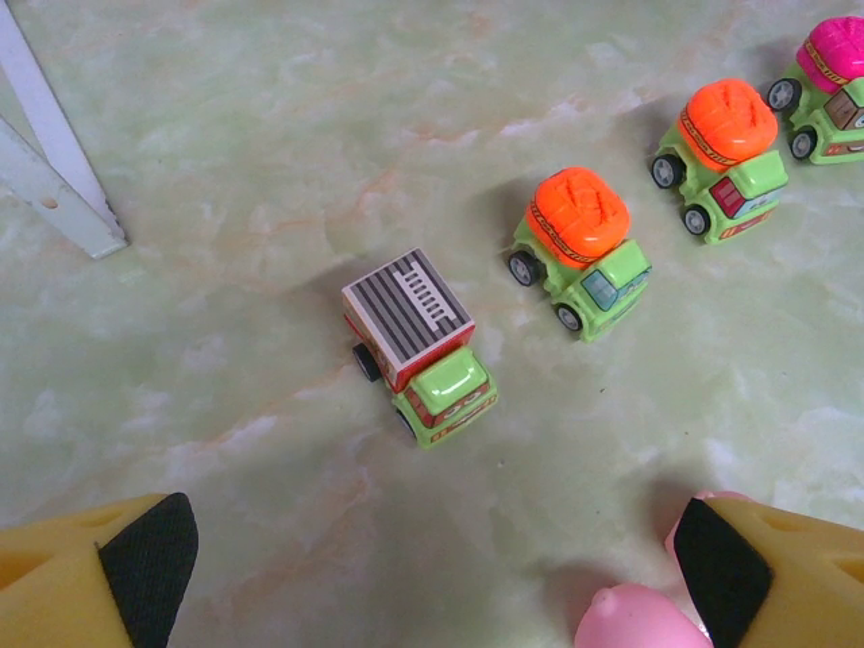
For a person standing where the camera is and facing the same way, which hand, left or right, is nearer to the pink-topped car at 830,74?
(A) right (B) left
A
If this photo were rotated a quarter turn anticlockwise, which part would the pink-topped car at 830,74 end up in, top or bottom?
(A) bottom (B) top
B
